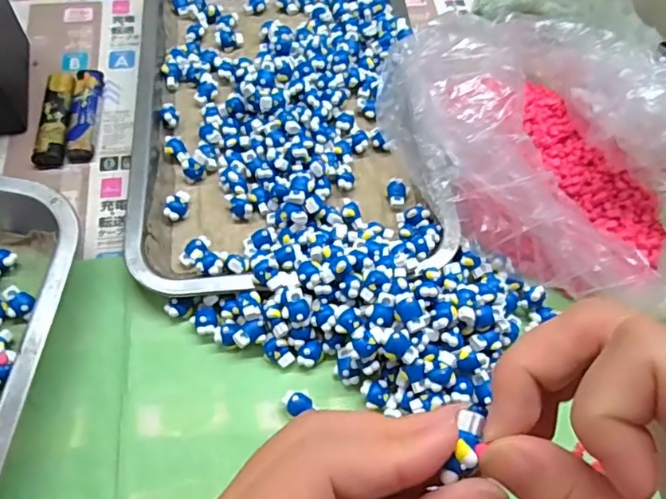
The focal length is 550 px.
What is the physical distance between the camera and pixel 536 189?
1.072ft

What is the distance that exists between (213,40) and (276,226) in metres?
0.187

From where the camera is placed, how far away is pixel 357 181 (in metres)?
0.392

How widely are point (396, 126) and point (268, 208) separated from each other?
0.362 ft

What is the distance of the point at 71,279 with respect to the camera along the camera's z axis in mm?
345

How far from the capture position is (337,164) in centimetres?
39.1

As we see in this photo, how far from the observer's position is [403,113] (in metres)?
0.396

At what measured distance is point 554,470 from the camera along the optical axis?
142 millimetres

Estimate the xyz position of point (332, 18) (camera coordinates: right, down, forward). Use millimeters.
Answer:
(0, -191, 472)

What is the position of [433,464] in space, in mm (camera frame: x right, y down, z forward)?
(27, 58, 143)

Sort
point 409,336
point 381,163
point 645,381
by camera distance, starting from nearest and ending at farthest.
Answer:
point 645,381
point 409,336
point 381,163

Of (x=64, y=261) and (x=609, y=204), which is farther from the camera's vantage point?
(x=609, y=204)

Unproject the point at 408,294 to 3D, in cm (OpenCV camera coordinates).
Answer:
(4.2, 2.6, 30.2)

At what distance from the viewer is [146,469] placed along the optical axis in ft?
0.936

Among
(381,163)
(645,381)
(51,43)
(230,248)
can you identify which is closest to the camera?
(645,381)

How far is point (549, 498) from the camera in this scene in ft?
0.464

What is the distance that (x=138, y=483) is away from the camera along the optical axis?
0.282 meters

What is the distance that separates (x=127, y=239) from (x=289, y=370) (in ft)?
0.418

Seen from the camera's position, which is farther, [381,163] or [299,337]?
[381,163]

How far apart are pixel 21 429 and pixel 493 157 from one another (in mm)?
308

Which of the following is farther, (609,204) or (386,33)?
(386,33)

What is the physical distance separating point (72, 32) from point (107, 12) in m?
0.036

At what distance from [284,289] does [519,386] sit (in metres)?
0.188
